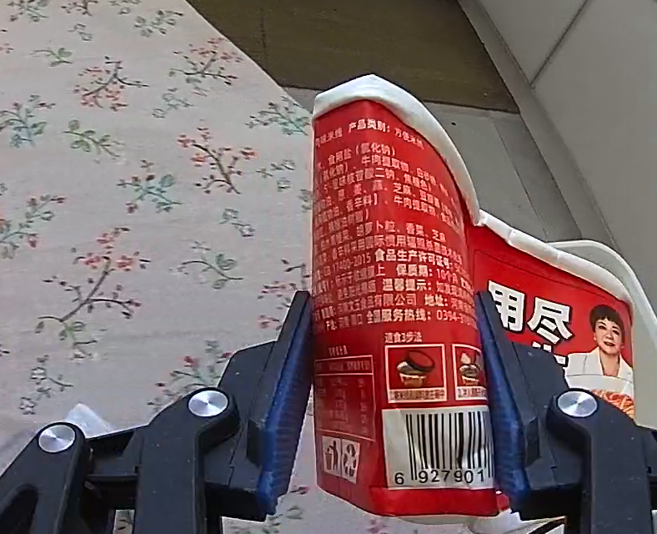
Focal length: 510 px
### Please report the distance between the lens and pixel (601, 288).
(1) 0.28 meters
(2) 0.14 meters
2

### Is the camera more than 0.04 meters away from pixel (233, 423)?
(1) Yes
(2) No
1

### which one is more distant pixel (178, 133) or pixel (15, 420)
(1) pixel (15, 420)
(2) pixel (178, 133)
2

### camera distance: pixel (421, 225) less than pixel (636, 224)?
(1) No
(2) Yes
2

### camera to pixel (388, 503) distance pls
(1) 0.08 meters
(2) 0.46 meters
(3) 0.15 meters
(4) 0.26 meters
1

